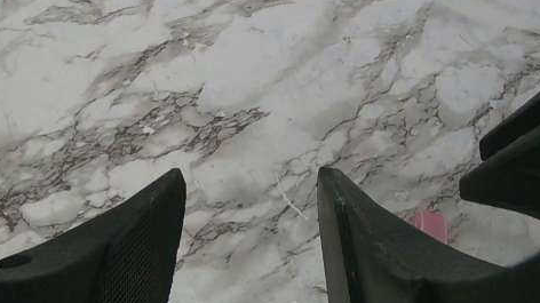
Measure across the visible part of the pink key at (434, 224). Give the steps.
Actual size ~ 2.4 cm
Endpoints: (415, 214), (446, 231)
Size in the image = sqrt((446 - 415)**2 + (231 - 214)**2) = 35 px
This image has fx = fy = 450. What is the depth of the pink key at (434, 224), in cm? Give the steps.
Depth = focal length * actual size / size in the image = 450 * 2.4 / 35 = 30.9 cm
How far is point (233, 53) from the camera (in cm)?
37.6
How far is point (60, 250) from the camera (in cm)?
8.0
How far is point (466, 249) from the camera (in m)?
0.31
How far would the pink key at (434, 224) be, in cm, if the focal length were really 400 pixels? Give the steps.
Depth = focal length * actual size / size in the image = 400 * 2.4 / 35 = 27.4 cm
